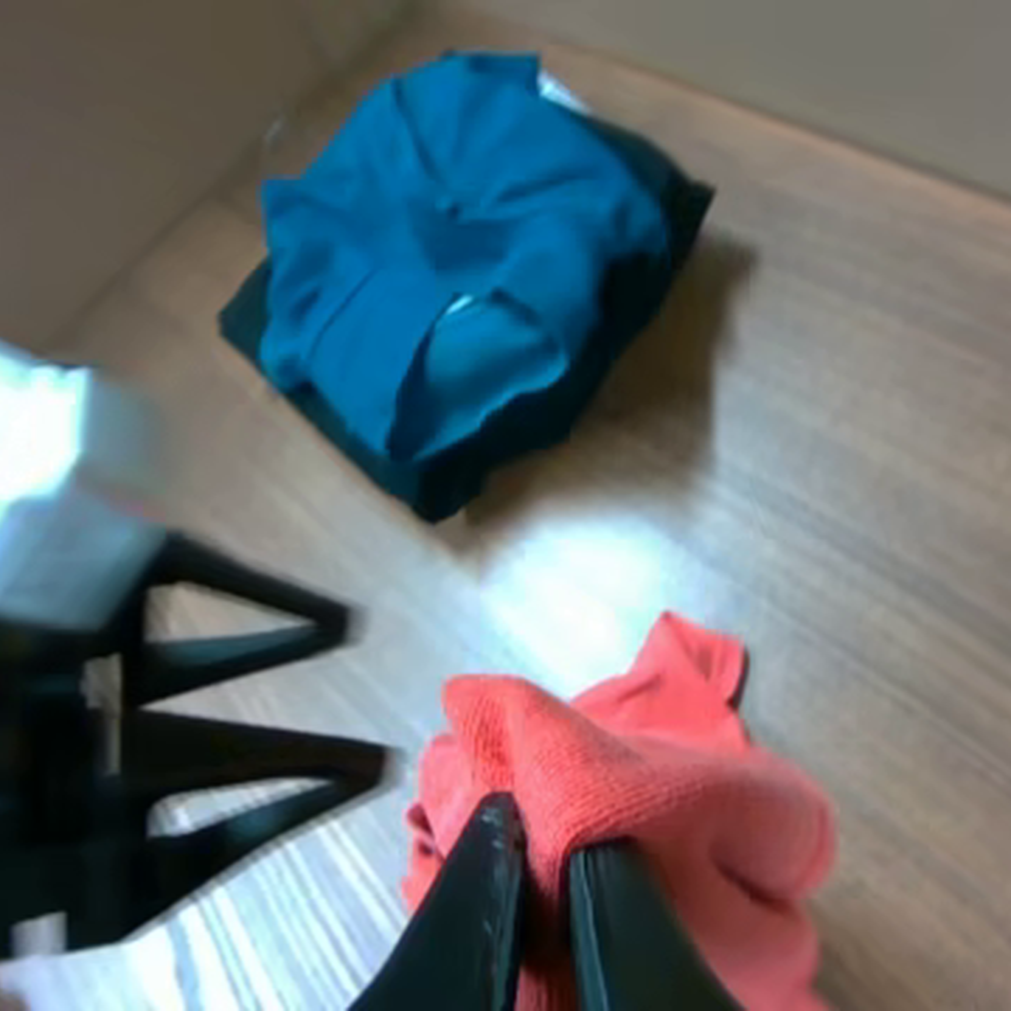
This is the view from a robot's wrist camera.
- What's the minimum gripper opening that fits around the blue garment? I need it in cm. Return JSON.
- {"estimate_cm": 23.6}
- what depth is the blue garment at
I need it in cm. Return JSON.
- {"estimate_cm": 53.4}
